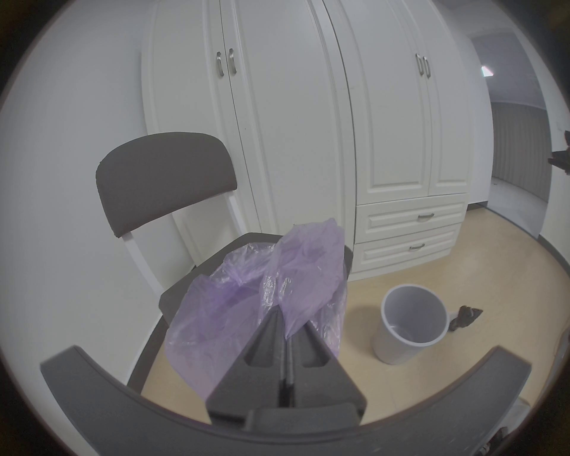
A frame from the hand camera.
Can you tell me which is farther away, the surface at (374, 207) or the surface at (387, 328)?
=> the surface at (374, 207)
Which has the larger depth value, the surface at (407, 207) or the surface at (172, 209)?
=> the surface at (407, 207)
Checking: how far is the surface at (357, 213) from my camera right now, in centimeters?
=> about 60 centimeters
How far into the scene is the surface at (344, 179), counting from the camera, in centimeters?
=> about 54 centimeters
